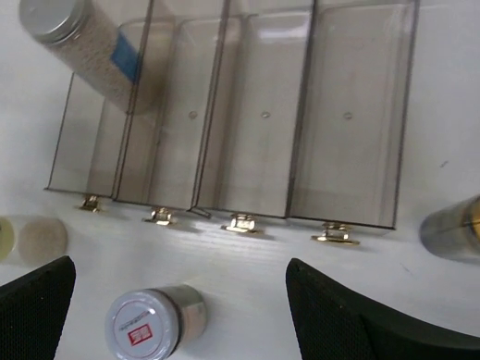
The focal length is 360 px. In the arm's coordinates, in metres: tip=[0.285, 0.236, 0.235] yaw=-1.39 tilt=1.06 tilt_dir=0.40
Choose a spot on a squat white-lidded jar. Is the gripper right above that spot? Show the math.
Squat white-lidded jar: pixel (151, 323)
Spot straight below the gripper: (268, 270)
Error right in the picture ≈ -0.077 m
Error up in the picture ≈ -0.042 m
Picture right, in the arm's axes = (cos(yaw), sin(yaw)) = (cos(-1.39), sin(-1.39)) = (0.180, -0.984)
Picture up, in the arm's axes = (-sin(yaw), cos(yaw)) = (0.984, 0.180)
Move = error right * picture right + error up * picture up = -0.077 * (0.180, -0.984) + (-0.042) * (0.984, 0.180) = (-0.055, 0.068) m
New position = tip + move = (0.285, 0.236) + (-0.055, 0.068) = (0.230, 0.304) m
Distance to move = sqrt((-0.055)^2 + 0.068^2) = 0.087 m
Lined up (within 0.02 m)? 0.087 >= 0.02, so no
